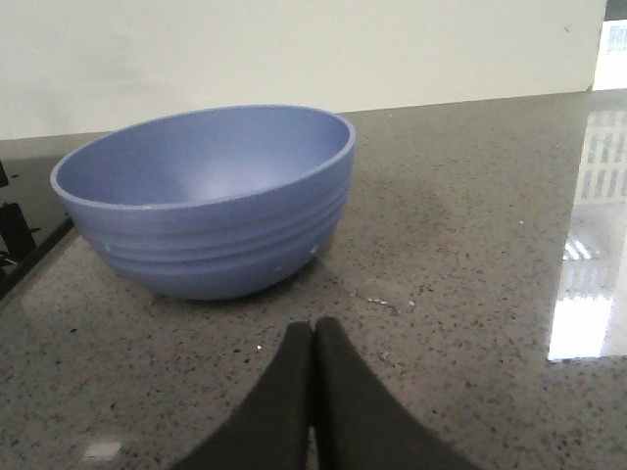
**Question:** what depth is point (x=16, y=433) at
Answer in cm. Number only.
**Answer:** 18.8

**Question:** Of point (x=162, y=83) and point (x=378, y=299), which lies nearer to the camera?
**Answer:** point (x=378, y=299)

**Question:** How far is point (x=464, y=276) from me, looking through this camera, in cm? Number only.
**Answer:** 25.0

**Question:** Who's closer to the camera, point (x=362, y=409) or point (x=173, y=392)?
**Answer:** point (x=362, y=409)

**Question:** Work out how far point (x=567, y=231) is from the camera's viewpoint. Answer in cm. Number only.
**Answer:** 28.2

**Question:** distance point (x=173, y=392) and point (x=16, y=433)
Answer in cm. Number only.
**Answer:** 6.1

